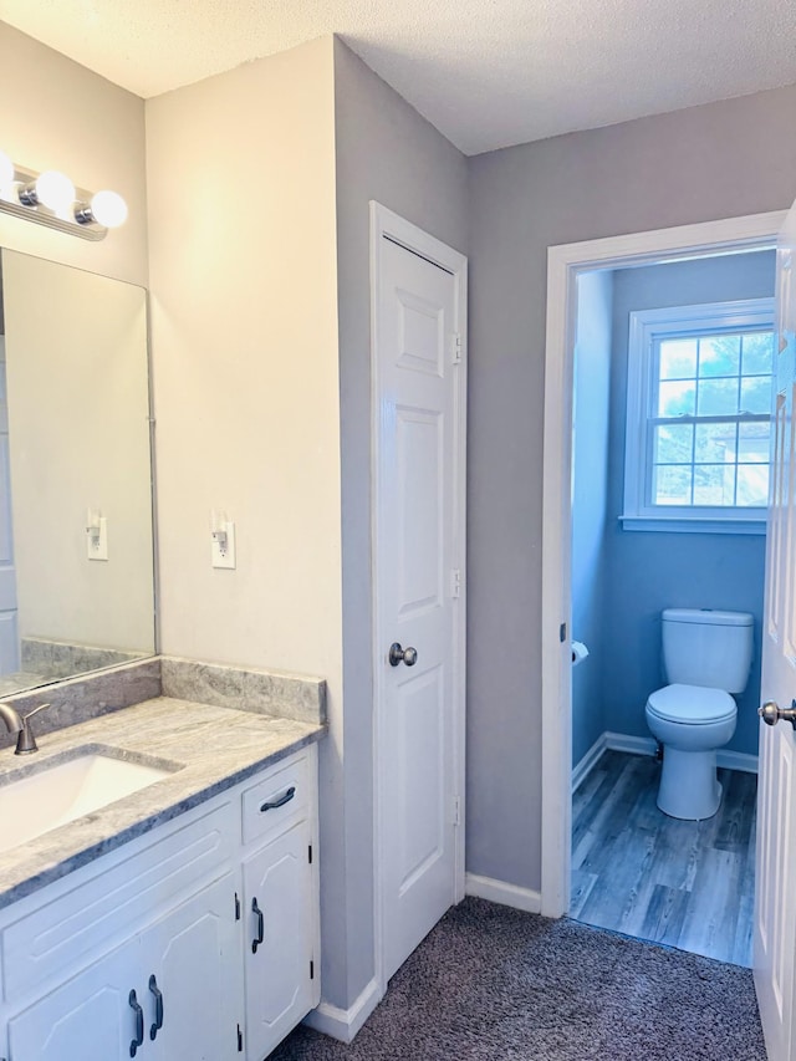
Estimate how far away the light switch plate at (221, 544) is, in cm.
191.9
